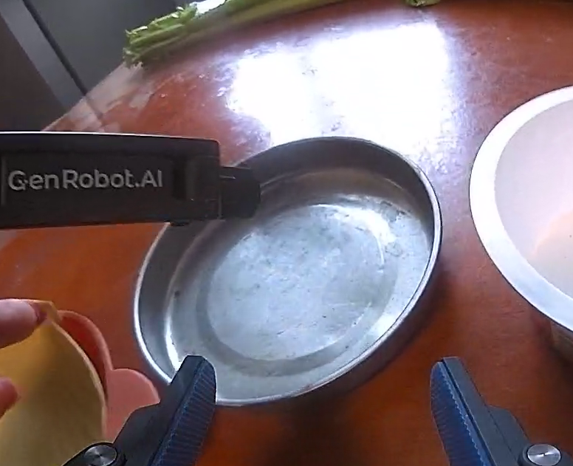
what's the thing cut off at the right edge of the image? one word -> bowl
Looking at this photo, is the surface at (367, 316) or the surface at (529, 147) farther from where the picture was taken? -> surface at (367, 316)
Given 80 mm, is the point @ (40, 407) nearer the camera than that? (Y/N) -> N
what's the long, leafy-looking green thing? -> It looks like a bunch of green vegetable stalks, maybe celery.
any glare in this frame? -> yes, strong glare on the tabletop
Depth of the surface at (305, 444) from the viewer in millimeters? -> 145
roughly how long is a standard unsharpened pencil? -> about 19 cm
